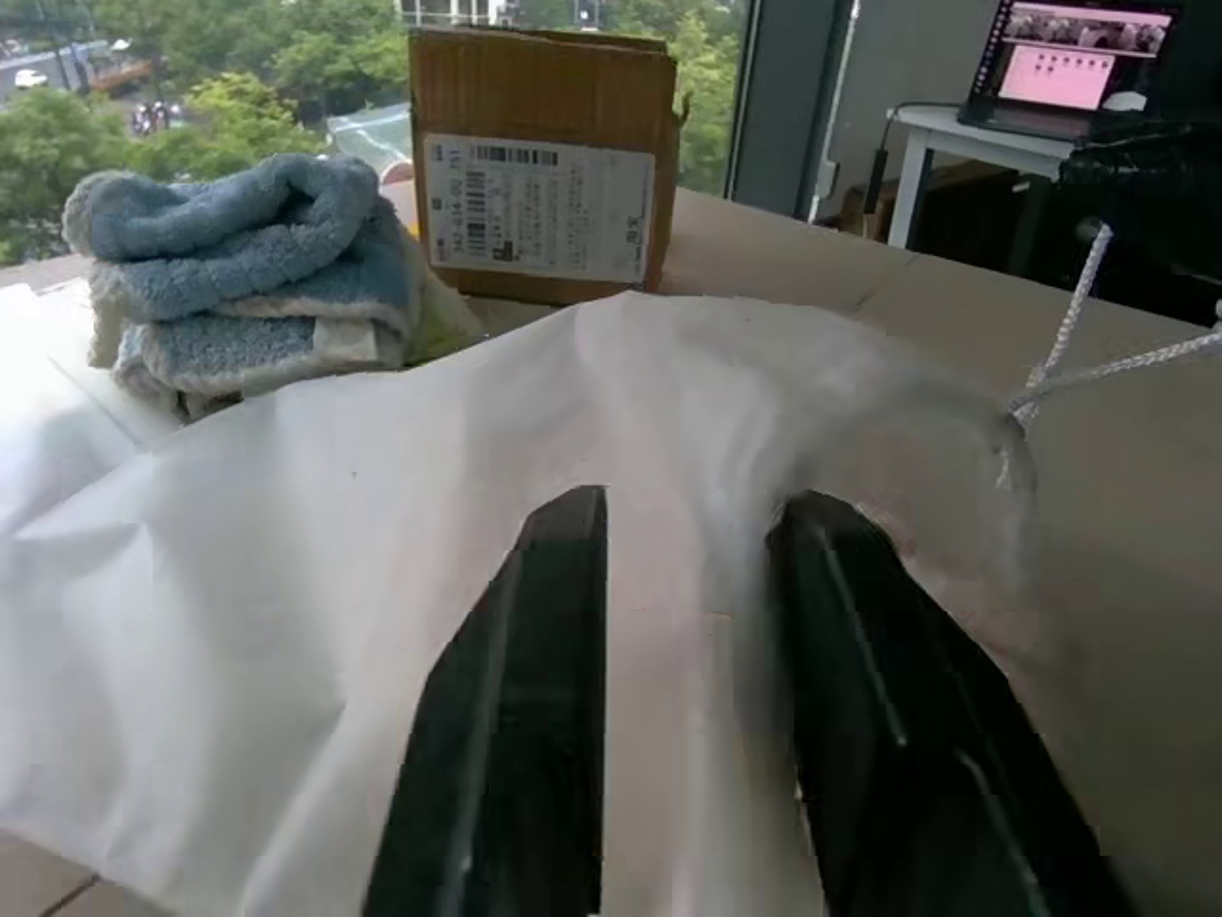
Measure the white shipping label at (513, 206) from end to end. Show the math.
Physical span: about 12.1 cm
Edges: (427, 200), (650, 217)
Span in pixels = sqrt((650 - 427)^2 + (217 - 200)^2) = 224 px
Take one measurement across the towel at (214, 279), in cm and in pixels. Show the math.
Physical span: about 12.9 cm
Edges: (94, 305), (408, 239)
Span in pixels = sqrt((408 - 94)^2 + (305 - 239)^2) = 321 px
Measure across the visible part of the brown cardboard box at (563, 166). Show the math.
Physical span: about 13.8 cm
Edges: (415, 166), (676, 166)
Span in pixels = 676 - 415 = 261 px
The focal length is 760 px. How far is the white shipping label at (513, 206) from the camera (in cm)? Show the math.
Distance from the camera = focal length * physical span / span in pixels = 760 * 12.1 / 224 = 41.1 cm
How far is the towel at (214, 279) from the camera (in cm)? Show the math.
Distance from the camera = focal length * physical span / span in pixels = 760 * 12.9 / 321 = 30.5 cm
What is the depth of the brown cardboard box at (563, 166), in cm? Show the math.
Distance from the camera = focal length * physical span / span in pixels = 760 * 13.8 / 261 = 40.2 cm
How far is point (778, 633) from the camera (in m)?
0.082
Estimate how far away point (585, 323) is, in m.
0.175
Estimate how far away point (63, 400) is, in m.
0.294
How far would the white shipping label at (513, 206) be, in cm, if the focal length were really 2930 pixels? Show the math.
Distance from the camera = focal length * physical span / span in pixels = 2930 * 12.1 / 224 = 158.3 cm
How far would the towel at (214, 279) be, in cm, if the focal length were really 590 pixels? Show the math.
Distance from the camera = focal length * physical span / span in pixels = 590 * 12.9 / 321 = 23.7 cm
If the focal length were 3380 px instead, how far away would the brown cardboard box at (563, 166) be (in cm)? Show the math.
Distance from the camera = focal length * physical span / span in pixels = 3380 * 13.8 / 261 = 178.7 cm
